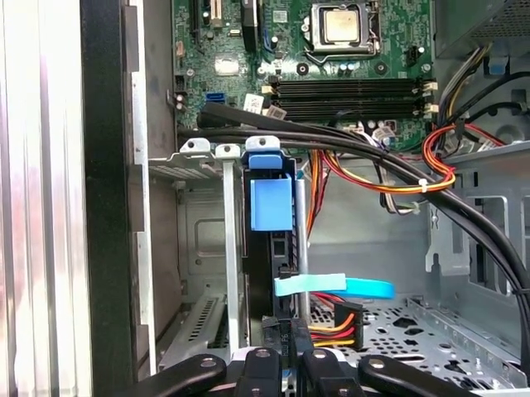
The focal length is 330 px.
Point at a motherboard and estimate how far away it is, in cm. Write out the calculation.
Location: (302, 61)
Endpoints: (175, 75), (431, 75)
Apparent size = 431 − 175 = 256 px
True size ≈ 24.4 cm
Distance = focal length × true size / apparent size = 330 × 24.4 / 256 = 31.5 cm
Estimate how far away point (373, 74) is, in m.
0.311
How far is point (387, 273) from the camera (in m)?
0.328
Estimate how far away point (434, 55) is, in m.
0.321
